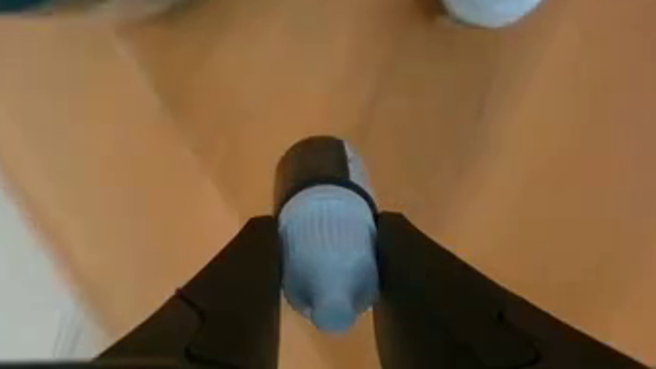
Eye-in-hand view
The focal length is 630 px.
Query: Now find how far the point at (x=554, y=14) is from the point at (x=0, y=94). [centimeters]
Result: 14.0
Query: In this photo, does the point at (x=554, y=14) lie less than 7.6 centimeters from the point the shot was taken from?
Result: No.
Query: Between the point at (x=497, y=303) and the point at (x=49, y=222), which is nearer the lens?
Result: point at (x=497, y=303)
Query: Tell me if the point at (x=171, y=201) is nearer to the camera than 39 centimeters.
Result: Yes.
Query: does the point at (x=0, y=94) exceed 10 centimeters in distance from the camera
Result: Yes.
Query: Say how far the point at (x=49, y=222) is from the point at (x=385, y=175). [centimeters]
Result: 9.0
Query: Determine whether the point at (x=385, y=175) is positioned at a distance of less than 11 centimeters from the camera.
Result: No.
